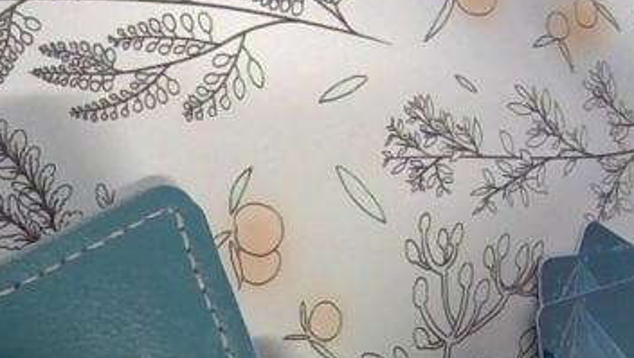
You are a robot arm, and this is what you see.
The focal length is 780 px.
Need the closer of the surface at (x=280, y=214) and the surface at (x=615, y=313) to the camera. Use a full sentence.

When the surface at (x=280, y=214) and the surface at (x=615, y=313) are compared by distance to the camera, the closer is the surface at (x=280, y=214).

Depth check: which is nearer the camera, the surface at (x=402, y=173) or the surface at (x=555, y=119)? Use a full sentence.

Looking at the surface at (x=402, y=173) and the surface at (x=555, y=119), the camera sits closer to the surface at (x=402, y=173).

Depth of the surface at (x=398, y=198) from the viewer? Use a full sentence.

The distance between the camera and the surface at (x=398, y=198) comes out to 14.6cm.

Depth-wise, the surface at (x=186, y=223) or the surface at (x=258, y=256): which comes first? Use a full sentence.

Between the surface at (x=186, y=223) and the surface at (x=258, y=256), the one more in the foreground is the surface at (x=186, y=223).

